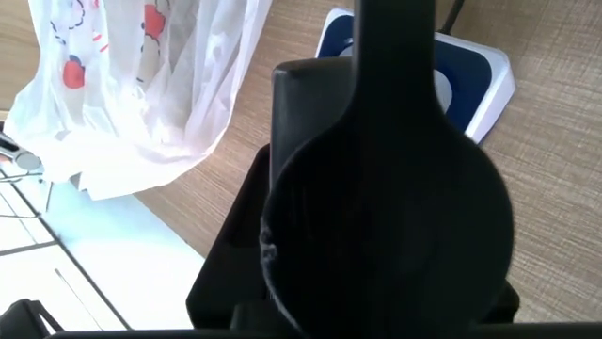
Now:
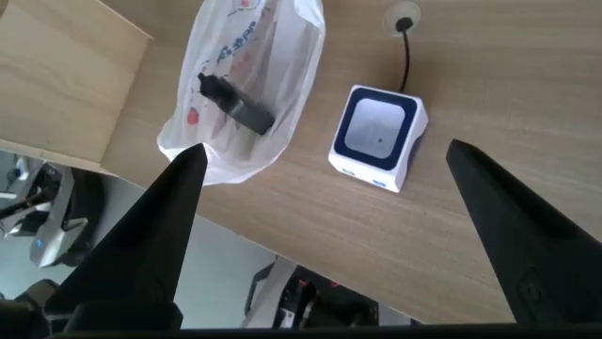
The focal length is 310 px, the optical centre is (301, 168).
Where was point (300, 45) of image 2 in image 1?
out of view
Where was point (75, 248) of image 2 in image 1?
hidden
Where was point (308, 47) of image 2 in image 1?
out of view
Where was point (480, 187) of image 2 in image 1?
on the gripper
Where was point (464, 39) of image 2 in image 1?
out of view
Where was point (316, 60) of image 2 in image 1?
out of view
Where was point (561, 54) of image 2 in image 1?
out of view
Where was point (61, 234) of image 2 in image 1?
hidden
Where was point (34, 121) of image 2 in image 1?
out of view
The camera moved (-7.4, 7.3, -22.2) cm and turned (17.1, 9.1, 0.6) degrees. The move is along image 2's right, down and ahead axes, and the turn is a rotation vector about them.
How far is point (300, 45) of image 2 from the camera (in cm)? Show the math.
In image 1: out of view, so can't triangulate
Depth by eye ≈ 51.8 cm
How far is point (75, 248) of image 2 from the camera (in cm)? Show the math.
In image 1: hidden, so can't triangulate
Depth by eye ≈ 162.7 cm
